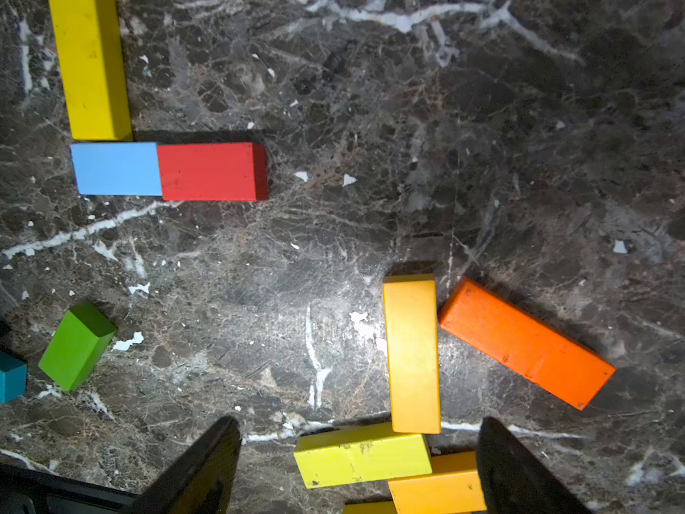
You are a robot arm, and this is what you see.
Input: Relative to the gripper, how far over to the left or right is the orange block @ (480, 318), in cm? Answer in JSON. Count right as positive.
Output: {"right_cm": 6.6}
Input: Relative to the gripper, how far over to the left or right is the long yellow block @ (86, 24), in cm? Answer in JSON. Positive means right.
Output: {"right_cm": -14.7}
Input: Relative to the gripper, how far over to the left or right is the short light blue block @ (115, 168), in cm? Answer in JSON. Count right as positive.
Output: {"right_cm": -14.3}
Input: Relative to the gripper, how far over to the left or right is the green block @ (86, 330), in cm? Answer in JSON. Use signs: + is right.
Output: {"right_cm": -18.9}
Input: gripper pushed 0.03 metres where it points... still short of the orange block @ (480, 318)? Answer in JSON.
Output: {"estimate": true}
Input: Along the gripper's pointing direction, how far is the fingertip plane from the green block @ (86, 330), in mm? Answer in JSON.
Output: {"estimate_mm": 95}
